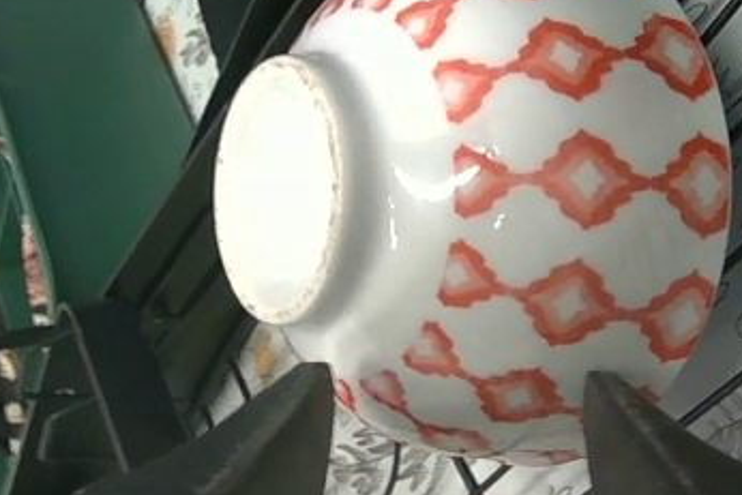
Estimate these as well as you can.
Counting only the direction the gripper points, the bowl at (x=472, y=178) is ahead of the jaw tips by 1.5 centimetres.
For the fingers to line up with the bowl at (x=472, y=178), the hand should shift 0.3 centimetres to the right.
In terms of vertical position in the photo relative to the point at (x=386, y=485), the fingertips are further up.
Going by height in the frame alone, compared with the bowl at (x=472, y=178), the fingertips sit lower.
